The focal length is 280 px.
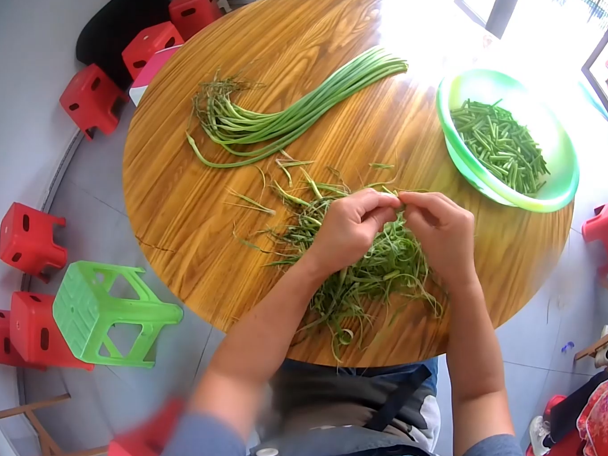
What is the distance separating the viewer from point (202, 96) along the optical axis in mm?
496

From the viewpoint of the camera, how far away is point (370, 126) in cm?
44.7

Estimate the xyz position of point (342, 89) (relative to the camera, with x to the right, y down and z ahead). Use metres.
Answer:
(0.066, -0.254, 0.456)

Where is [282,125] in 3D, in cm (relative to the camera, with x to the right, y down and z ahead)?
(-3.9, -17.4, 44.5)

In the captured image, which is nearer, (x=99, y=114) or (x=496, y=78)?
(x=496, y=78)

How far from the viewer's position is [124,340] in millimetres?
854

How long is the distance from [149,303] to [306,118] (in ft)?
2.72

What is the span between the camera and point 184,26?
1.47m

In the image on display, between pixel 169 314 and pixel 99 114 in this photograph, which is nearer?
pixel 169 314

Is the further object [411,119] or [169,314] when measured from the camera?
[169,314]

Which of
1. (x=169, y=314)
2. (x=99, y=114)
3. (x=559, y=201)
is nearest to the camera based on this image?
(x=559, y=201)

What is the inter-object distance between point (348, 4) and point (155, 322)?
1252 millimetres

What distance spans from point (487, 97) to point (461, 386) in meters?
0.53

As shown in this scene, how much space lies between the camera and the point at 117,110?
53.39 inches

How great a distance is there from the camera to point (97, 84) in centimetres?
113.2

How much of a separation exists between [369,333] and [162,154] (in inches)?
19.42

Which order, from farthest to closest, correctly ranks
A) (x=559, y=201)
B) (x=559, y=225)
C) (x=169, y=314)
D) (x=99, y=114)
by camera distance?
(x=99, y=114), (x=169, y=314), (x=559, y=225), (x=559, y=201)

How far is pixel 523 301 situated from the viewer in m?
0.33

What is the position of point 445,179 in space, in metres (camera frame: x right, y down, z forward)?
(0.231, -0.080, 0.401)

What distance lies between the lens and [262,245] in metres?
0.40

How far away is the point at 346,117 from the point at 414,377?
512mm

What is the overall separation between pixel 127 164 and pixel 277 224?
1.285ft

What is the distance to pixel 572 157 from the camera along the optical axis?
0.30 m
